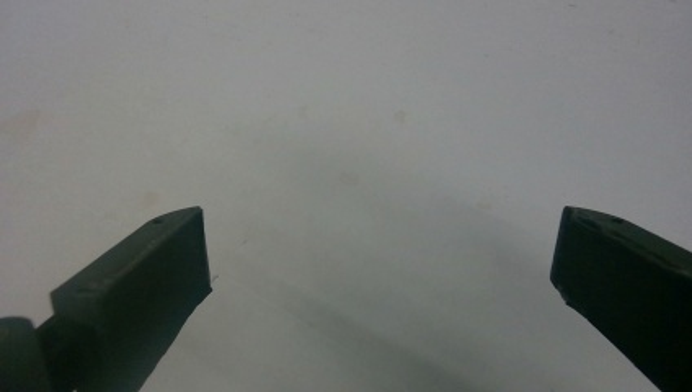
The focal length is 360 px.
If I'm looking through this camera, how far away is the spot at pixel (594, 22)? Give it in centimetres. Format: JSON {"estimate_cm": 20.3}
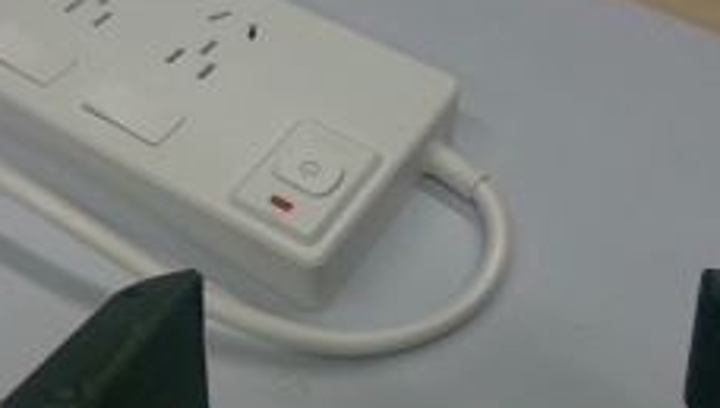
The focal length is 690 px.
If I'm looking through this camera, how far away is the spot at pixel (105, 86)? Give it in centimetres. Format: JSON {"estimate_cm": 21.7}
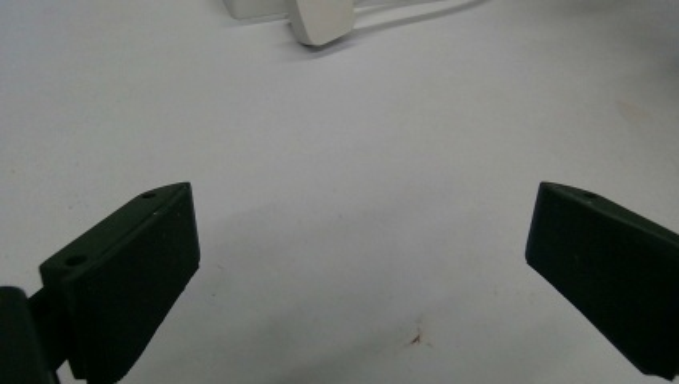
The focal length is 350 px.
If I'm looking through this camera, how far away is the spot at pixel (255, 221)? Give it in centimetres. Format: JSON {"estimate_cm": 14.6}
